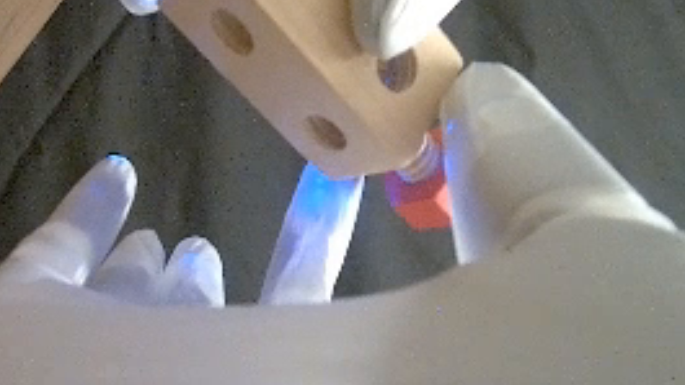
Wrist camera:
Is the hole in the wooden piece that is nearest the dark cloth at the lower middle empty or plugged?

The hole looks empty and open.

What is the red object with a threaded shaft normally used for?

It is a bolt, used for fastening parts together.

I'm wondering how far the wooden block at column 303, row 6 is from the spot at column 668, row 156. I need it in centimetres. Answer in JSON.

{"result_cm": 88.4}

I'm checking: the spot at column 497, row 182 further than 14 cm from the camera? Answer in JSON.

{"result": false}

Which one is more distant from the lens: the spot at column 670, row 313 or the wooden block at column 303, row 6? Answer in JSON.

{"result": "wooden block at column 303, row 6"}

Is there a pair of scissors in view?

No, there are no scissors.

